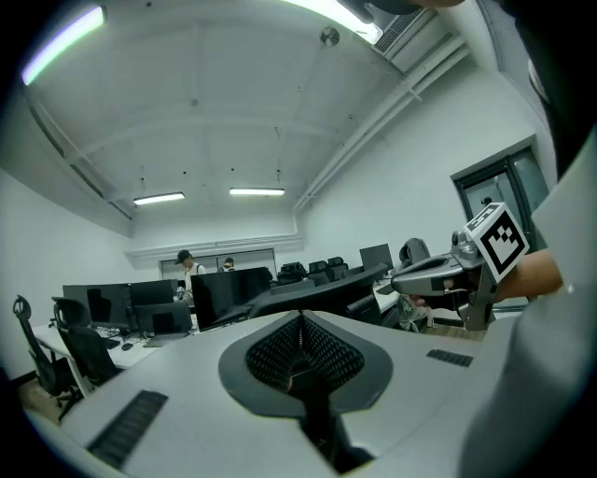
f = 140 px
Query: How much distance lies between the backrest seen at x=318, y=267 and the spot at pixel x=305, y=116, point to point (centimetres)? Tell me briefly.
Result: approx 263 centimetres
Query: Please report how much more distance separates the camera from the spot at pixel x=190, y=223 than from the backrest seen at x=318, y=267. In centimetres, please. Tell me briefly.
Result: Just about 114 centimetres.
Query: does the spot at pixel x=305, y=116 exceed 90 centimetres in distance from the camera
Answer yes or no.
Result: yes
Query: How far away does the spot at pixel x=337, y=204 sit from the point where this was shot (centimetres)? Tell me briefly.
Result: Around 316 centimetres.
